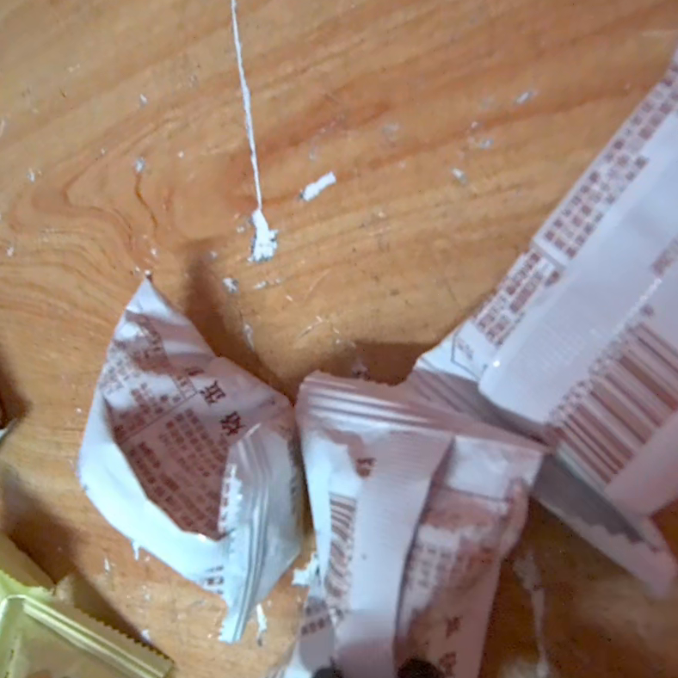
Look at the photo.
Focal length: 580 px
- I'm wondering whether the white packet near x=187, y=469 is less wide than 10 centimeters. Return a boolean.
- True
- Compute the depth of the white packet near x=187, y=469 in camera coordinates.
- 12 centimeters
